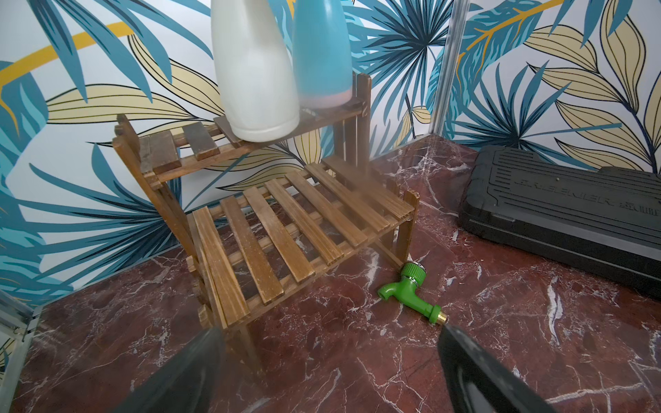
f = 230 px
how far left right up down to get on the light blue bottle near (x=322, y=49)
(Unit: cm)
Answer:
The offset is 0.9 cm left and 12.0 cm up.
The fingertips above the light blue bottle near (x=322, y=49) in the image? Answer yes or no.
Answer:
No.
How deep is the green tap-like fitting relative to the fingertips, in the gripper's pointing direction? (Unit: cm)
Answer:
Something like 24.4 cm.
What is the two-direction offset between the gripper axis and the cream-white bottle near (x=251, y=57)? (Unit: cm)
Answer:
Slide 7.2 cm left and 10.5 cm up.
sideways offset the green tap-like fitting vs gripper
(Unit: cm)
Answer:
From here, 14.1 cm right.
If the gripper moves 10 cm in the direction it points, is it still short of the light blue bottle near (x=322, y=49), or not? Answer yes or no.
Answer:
yes
